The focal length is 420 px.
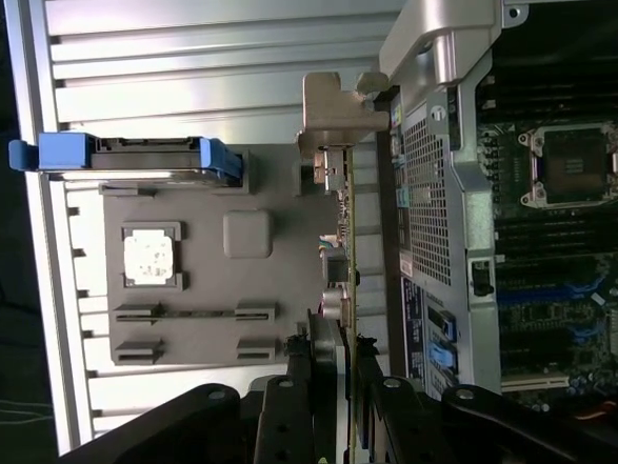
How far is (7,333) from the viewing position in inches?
49.03

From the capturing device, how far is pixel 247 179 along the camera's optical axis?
0.349 metres

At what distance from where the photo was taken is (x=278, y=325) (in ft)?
1.300

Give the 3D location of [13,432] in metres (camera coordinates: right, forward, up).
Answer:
(-0.924, 1.278, -0.629)

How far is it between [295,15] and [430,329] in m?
0.316

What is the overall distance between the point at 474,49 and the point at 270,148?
0.205 metres

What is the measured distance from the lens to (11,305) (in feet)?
4.060

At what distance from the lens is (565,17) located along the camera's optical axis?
25.3 centimetres

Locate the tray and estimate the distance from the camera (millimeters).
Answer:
(288, 321), 396 millimeters

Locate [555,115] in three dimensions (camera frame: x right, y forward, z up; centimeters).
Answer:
(22.4, 37.4, 10.6)

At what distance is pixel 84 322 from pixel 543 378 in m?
0.437

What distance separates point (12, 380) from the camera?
49.59 inches

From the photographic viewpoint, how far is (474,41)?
0.740 feet

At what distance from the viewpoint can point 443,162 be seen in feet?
0.826

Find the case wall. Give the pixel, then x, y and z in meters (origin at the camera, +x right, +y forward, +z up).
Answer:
(430, 196), at (0.083, 0.285, 0.025)

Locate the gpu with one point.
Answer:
(347,237)

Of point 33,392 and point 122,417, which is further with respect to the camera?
point 33,392

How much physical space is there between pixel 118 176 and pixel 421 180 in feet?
0.666

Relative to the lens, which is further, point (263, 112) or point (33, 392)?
point (33, 392)
